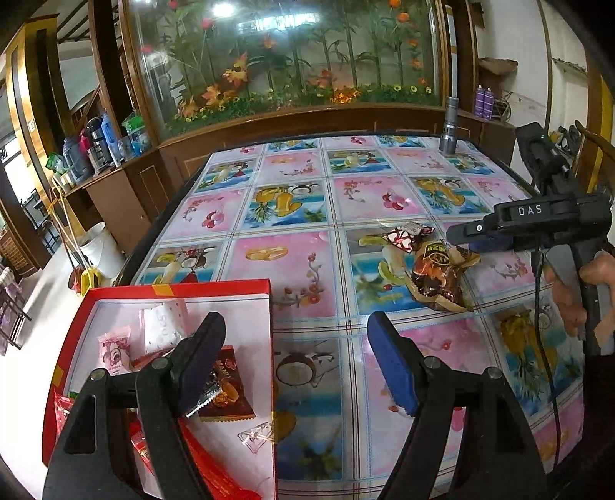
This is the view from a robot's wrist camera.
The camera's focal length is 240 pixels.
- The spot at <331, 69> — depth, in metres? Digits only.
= 1.028
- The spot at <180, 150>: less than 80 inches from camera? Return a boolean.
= true
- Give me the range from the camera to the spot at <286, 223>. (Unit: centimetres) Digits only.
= 33.8
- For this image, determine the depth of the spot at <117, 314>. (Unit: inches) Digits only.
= 9.0
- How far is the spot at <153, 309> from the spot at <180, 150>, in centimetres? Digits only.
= 130.5
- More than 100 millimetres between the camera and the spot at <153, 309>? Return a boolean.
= true
